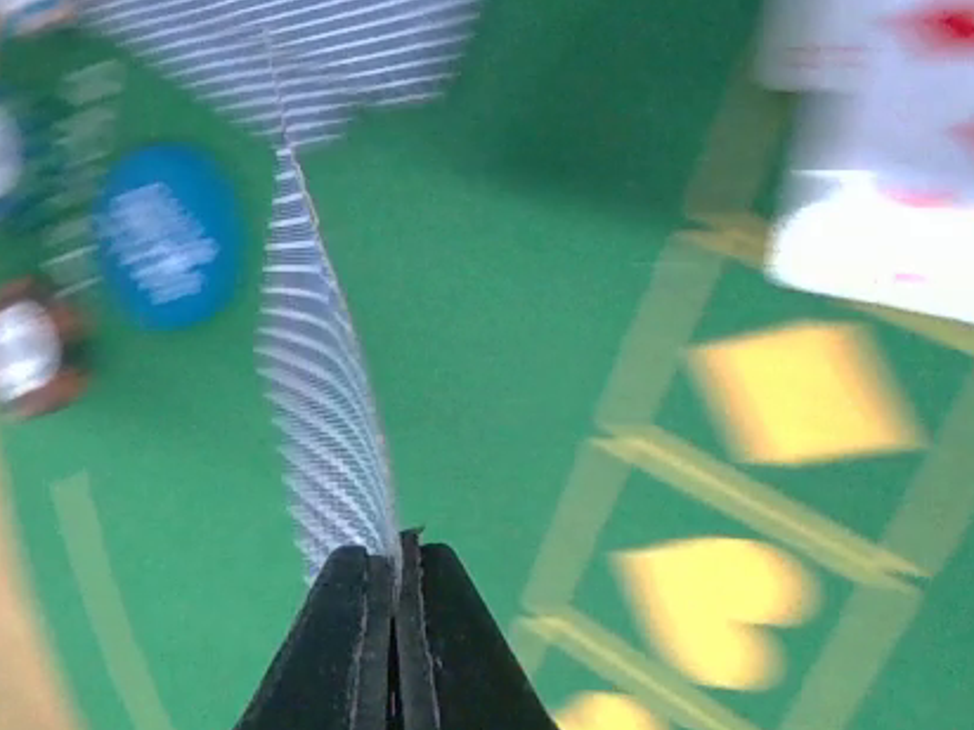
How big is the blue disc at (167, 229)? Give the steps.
Real size: about 4.6 cm
Endpoints: (154, 148), (184, 325)
Apparent size = sqrt((184 - 154)^2 + (325 - 148)^2) = 180 px
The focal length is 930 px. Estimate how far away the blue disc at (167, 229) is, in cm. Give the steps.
Distance = focal length * real size / apparent size = 930 * 4.6 / 180 = 23.8 cm
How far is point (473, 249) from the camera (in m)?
0.197
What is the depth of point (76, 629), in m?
0.286
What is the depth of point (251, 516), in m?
0.240
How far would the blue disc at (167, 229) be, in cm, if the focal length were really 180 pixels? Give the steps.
Distance = focal length * real size / apparent size = 180 * 4.6 / 180 = 4.6 cm
